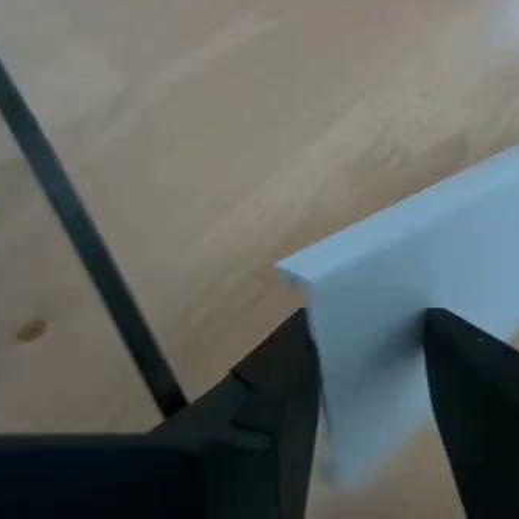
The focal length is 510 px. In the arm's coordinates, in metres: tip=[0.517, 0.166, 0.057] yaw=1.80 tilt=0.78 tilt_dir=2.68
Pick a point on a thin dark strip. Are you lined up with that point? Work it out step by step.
Thin dark strip: pixel (33, 140)
Spot straight below the gripper: (377, 331)
Offset right in the image ≈ -0.069 m
Offset up in the image ≈ 0.047 m
Image right, in the arm's axes = (cos(yaw), sin(yaw)) = (cos(1.80), sin(1.80)) = (-0.227, 0.974)
Image up, in the arm's axes = (-sin(yaw), cos(yaw)) = (-0.974, -0.227)
Move = offset right × image right + offset up × image up = -0.069 × (-0.227, 0.974) + 0.047 × (-0.974, -0.227) = (-0.030, -0.078) m
New position = tip + move = (0.517, 0.166) + (-0.030, -0.078) = (0.487, 0.088) m
Length of the move = √((-0.030)² + (-0.078)²) = 0.084 m
Lined up (within 0.02 m)? 0.084 ≥ 0.02, so no
